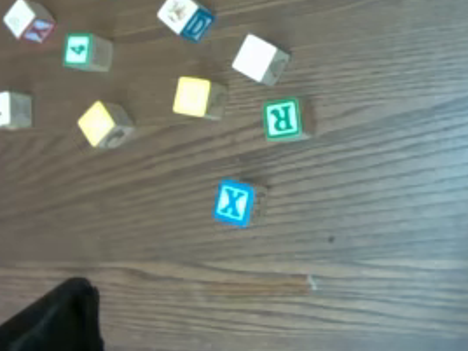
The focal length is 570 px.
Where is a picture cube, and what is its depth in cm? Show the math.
Location: (262, 60)
Edges: (239, 50), (280, 71)
Apparent size = √((280 − 239)² + (71 − 50)²) = 46 px
Physical size ≈ 3.6 cm
Depth = focal length × physical size / apparent size = 570 × 3.6 / 46 = 44.6 cm
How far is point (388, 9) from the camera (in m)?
0.45
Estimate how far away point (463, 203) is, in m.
0.41
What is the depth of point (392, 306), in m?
0.42
